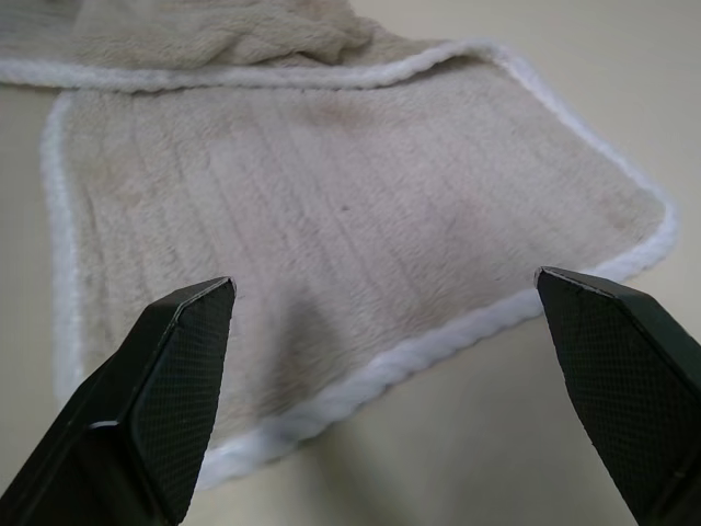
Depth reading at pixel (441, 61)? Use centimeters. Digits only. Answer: 21.3
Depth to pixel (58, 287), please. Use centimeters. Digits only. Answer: 13.0
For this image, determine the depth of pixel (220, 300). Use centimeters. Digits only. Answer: 9.2
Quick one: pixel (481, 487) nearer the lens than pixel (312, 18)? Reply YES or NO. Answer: YES.
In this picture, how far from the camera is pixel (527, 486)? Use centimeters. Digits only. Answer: 10.3
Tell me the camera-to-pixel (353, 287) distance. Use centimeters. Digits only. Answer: 13.5
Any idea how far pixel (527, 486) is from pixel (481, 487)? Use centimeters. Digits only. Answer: 1.1
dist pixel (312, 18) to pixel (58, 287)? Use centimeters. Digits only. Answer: 16.9
